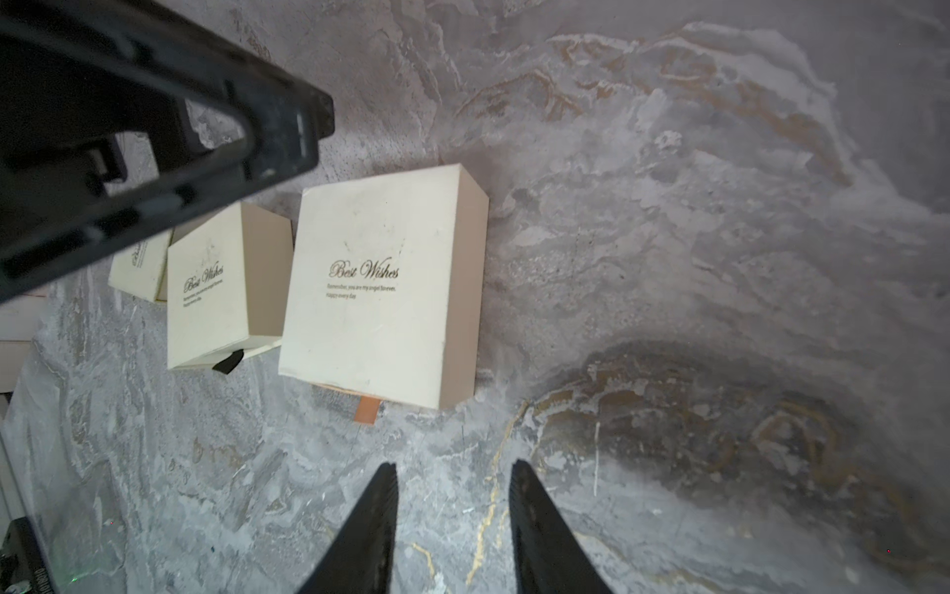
**Question:** Depth reading at the square cream cardboard jewelry box located at (384, 302)?
**Answer:** roughly 14.3 cm

**Question:** Shift needed to aim at the square cream cardboard jewelry box located at (384, 302), excluding any forward motion?
**Answer:** left 3.2 cm, up 2.1 cm

